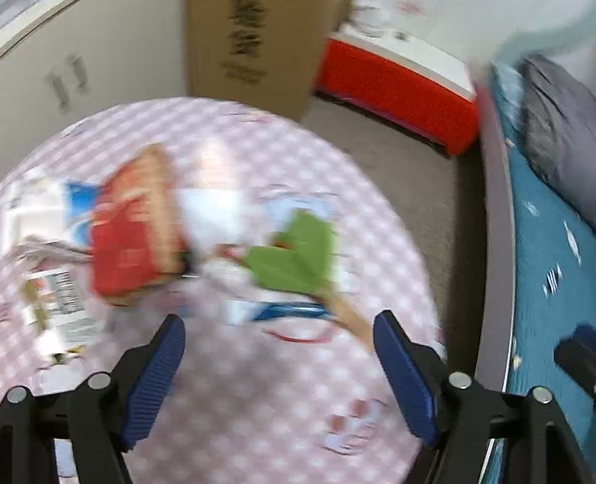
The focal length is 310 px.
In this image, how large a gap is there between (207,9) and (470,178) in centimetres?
142.5

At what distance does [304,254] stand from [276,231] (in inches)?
1.95

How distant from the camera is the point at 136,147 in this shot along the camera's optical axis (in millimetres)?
315

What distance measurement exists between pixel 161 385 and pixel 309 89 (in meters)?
1.164

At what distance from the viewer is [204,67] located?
975mm

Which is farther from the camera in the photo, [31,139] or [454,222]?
[454,222]

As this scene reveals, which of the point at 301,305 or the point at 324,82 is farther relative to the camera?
the point at 324,82

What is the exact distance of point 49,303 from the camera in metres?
0.197

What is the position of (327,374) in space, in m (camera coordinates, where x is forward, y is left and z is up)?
(0.263, -0.028, -0.119)

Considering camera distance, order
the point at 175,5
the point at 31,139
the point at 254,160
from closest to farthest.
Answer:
1. the point at 254,160
2. the point at 31,139
3. the point at 175,5

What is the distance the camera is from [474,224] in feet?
4.320

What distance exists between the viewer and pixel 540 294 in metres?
0.714

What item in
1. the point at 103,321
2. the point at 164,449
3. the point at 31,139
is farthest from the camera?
the point at 31,139

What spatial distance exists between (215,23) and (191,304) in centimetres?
94.1

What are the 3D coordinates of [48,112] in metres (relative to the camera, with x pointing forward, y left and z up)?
(0.486, 0.554, 0.290)

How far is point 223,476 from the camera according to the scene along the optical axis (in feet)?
0.680

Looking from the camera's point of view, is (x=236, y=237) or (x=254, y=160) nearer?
(x=236, y=237)

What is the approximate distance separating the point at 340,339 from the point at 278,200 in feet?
0.502

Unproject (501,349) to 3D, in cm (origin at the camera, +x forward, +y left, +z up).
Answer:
(67.9, -55.7, -29.0)

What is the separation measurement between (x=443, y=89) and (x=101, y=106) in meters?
1.278

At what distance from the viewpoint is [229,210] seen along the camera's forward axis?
25.2cm

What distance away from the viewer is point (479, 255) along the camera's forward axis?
1252 mm

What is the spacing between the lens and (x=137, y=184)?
0.694 feet
